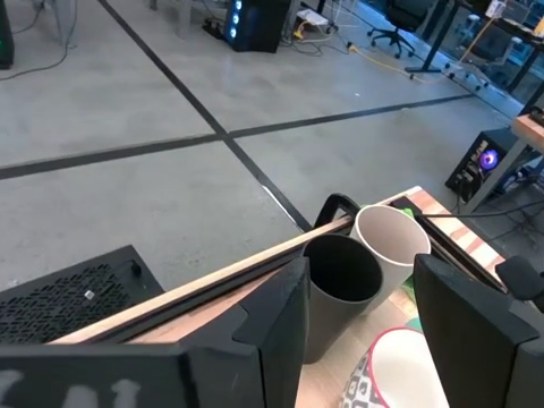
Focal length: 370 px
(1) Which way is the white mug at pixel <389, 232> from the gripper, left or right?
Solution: I'm going with right.
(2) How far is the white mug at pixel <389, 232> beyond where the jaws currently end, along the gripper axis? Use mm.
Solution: 293 mm more.
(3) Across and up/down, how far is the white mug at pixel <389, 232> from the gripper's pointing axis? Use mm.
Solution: Move the gripper 61 mm right and 117 mm down.
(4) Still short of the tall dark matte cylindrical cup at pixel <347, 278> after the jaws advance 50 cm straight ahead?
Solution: No
